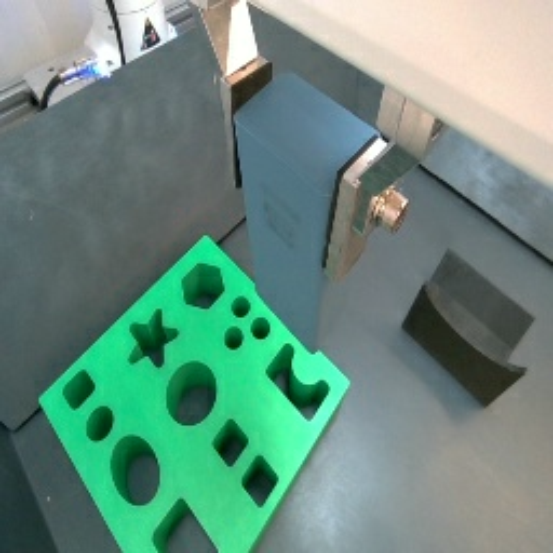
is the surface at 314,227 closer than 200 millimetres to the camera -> Yes
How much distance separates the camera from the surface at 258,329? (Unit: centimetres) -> Around 41.3 centimetres.
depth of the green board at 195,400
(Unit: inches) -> I'd estimate 15.8 inches.
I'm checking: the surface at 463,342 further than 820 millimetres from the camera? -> No
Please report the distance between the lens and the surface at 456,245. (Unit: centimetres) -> It's about 52.3 centimetres away.
